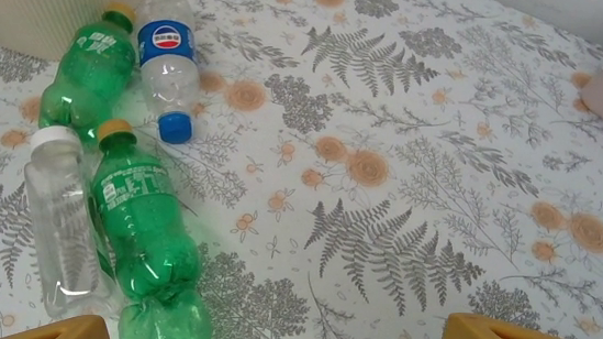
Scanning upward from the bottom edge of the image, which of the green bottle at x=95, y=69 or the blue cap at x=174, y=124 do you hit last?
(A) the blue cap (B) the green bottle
(B) the green bottle

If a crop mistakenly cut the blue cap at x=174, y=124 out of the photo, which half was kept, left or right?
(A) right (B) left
(A) right

